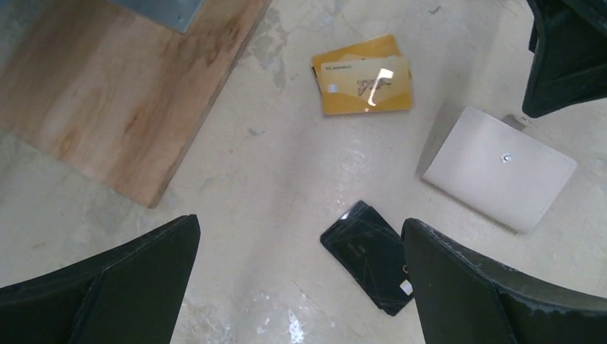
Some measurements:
pixel (x=365, y=296) camera range ... 31.2 cm
pixel (x=479, y=51) camera range ... 34.0 cm
pixel (x=218, y=186) camera range ... 34.2 cm
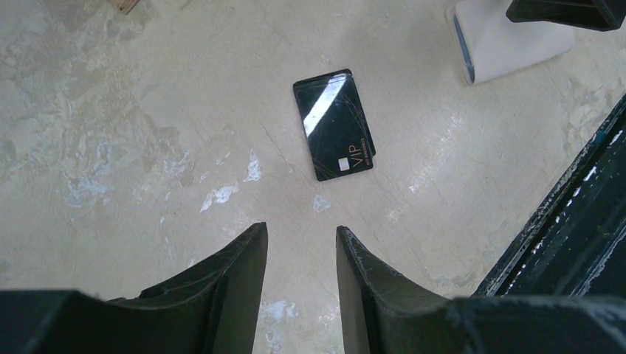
pixel (x=114, y=102) camera range ... 28.5 cm
pixel (x=537, y=127) camera range ... 31.7 cm
pixel (x=112, y=240) camera range ... 29.0 cm
